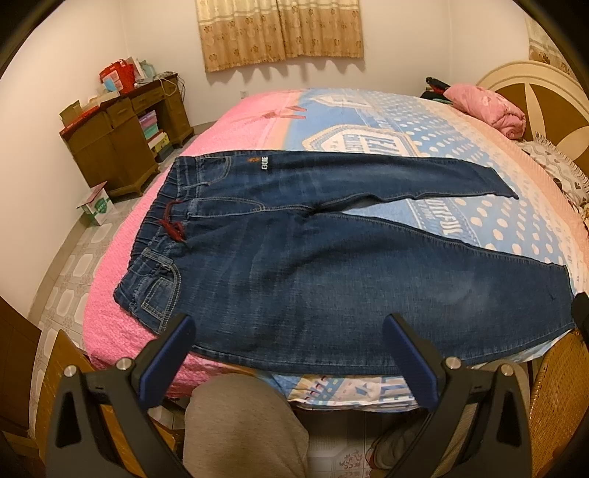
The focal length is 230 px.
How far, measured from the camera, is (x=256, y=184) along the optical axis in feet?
1.278

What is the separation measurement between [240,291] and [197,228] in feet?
0.407

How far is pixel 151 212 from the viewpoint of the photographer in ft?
1.105

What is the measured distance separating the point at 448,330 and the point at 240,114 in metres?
0.907

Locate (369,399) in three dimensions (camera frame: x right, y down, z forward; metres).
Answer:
(0.094, 0.172, 0.208)

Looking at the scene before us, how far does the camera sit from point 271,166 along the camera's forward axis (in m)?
0.425

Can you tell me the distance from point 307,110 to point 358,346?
0.790 meters

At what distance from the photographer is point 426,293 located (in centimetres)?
23.9

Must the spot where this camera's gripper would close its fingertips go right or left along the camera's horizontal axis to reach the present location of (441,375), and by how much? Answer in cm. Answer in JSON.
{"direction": "right", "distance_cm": 5.3}

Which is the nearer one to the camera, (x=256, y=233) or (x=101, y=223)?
(x=256, y=233)

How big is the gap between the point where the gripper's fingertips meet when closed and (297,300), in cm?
11.8

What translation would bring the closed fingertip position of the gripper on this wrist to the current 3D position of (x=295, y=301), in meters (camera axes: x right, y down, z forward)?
(0.008, 0.021, 0.115)

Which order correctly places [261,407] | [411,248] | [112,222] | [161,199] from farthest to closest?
[112,222] → [161,199] → [411,248] → [261,407]

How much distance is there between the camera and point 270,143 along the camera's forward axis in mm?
504

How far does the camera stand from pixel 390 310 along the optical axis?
0.236 metres

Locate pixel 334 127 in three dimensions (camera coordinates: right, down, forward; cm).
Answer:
(13.7, -36.8, 59.0)

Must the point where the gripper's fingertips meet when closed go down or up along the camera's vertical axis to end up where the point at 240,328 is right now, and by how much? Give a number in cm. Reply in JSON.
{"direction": "down", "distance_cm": 4.9}

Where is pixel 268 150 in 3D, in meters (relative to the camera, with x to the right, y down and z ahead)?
(-0.042, -0.220, 0.457)

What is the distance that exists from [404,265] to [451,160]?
1.421 feet

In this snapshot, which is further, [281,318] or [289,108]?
[289,108]

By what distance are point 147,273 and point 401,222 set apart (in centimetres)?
37.8

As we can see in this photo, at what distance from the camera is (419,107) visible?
34.27 inches

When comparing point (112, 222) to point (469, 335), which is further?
point (112, 222)

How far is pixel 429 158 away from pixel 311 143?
312 mm

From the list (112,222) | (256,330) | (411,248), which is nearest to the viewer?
(256,330)

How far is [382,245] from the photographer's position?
11.13 inches

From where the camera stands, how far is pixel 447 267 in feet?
0.837
